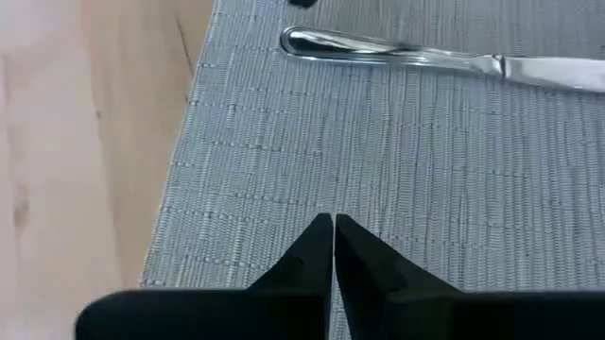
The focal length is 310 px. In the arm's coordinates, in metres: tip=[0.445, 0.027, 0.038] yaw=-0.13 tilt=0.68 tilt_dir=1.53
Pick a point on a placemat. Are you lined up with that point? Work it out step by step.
Placemat: pixel (455, 156)
Where the gripper would land, going straight down: (332, 237)
Gap right in the image ≈ 0.059 m
Gap up in the image ≈ 0.037 m
Image right, in the arm's axes = (cos(yaw), sin(yaw)) = (cos(-0.13), sin(-0.13)) = (0.992, -0.130)
Image up, in the arm's axes = (-sin(yaw), cos(yaw)) = (0.130, 0.992)
Move = gap right × image right + gap up × image up = 0.059 × (0.992, -0.130) + 0.037 × (0.130, 0.992) = (0.063, 0.029) m
Target = tip + move = (0.445, 0.027) + (0.063, 0.029) = (0.508, 0.056) m
Length of the move = √(0.063² + 0.029²) = 0.069 m
Lined up (within 0.02 m)? 0.069 ≥ 0.02, so no
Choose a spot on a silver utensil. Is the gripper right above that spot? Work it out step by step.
Silver utensil: pixel (312, 43)
Where the gripper would land, going straight down: (332, 237)
Gap right in the image ≈ -0.007 m
Gap up in the image ≈ 0.100 m
Image right, in the arm's axes = (cos(yaw), sin(yaw)) = (cos(-0.13), sin(-0.13)) = (0.992, -0.130)
Image up, in the arm's axes = (-sin(yaw), cos(yaw)) = (0.130, 0.992)
Move = gap right × image right + gap up × image up = -0.007 × (0.992, -0.130) + 0.100 × (0.130, 0.992) = (0.006, 0.100) m
Target = tip + move = (0.445, 0.027) + (0.006, 0.100) = (0.451, 0.127) m
Length of the move = √(0.006² + 0.100²) = 0.100 m
Lined up (within 0.02 m)? 0.100 ≥ 0.02, so no
